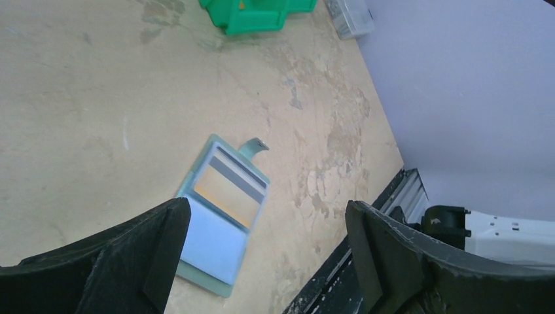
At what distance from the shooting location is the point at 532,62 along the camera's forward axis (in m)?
0.575

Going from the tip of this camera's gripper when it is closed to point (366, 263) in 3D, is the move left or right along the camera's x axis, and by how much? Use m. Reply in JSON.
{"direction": "right", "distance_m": 0.042}

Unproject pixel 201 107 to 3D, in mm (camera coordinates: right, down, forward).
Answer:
(-98, -62, 346)

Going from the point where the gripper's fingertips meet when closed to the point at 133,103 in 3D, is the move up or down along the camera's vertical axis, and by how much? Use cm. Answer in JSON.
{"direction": "up", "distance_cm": 8.1}

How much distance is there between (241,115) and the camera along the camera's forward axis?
15.34 inches

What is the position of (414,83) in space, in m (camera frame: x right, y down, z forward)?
(0.343, -0.193, 0.722)

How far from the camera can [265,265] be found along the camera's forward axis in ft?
1.176

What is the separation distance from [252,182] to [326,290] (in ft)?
0.697

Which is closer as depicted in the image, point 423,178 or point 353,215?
point 353,215

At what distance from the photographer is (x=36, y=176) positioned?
0.723ft

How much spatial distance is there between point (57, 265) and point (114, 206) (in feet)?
0.702

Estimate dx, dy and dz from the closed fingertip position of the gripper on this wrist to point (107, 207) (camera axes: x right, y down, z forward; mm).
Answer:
(-148, 20, 101)

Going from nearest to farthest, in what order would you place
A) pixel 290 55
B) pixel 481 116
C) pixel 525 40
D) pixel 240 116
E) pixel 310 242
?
pixel 240 116 < pixel 310 242 < pixel 290 55 < pixel 525 40 < pixel 481 116

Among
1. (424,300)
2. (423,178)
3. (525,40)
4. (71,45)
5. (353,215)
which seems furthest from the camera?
(423,178)

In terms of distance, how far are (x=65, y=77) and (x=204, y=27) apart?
0.188 meters

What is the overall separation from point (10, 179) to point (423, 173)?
2.744 feet

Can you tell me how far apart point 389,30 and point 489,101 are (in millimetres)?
290

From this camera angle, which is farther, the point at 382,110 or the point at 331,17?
the point at 382,110

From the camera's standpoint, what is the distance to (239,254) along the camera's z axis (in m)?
0.324

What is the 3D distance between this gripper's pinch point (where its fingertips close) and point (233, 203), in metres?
0.191

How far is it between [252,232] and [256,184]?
6.1 cm

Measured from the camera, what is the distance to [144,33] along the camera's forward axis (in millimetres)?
315

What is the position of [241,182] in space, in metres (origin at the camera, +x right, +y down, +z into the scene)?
(-0.048, 0.030, 0.344)

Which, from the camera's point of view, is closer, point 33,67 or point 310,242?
point 33,67

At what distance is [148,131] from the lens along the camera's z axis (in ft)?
0.959

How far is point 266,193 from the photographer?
369 millimetres

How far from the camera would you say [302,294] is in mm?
394
